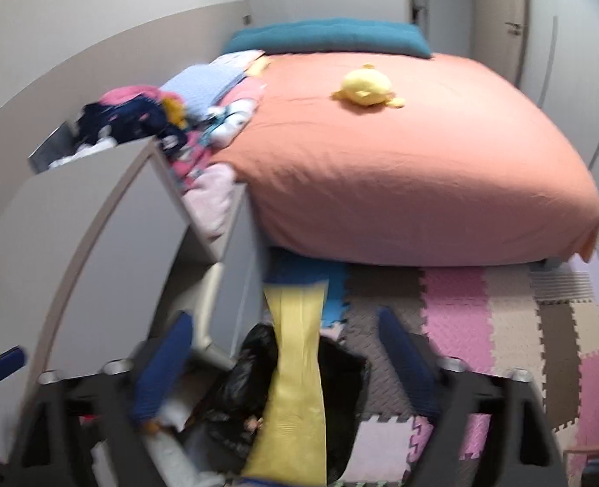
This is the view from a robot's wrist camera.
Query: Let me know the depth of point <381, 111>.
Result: 83.4 centimetres
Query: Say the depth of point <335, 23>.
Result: 136.1 centimetres
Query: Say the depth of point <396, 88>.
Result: 96.1 centimetres
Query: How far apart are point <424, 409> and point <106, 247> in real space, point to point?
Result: 32.5 centimetres
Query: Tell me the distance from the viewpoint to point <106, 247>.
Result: 24.9 centimetres
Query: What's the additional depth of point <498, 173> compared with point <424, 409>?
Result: 56.5 centimetres
